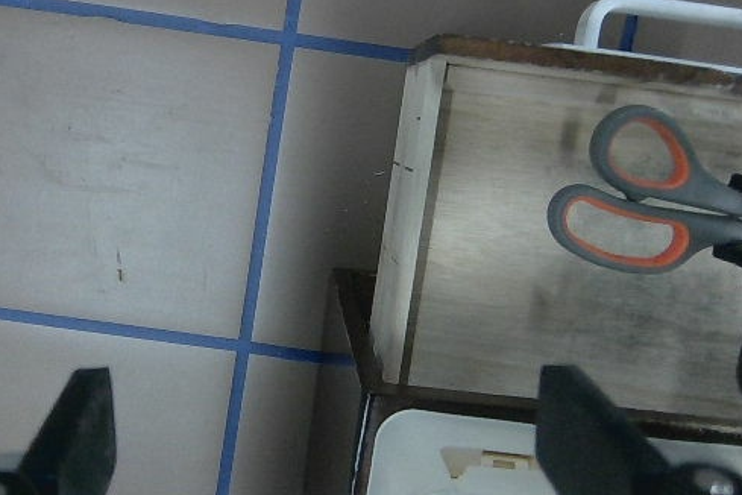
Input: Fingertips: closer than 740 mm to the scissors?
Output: Yes
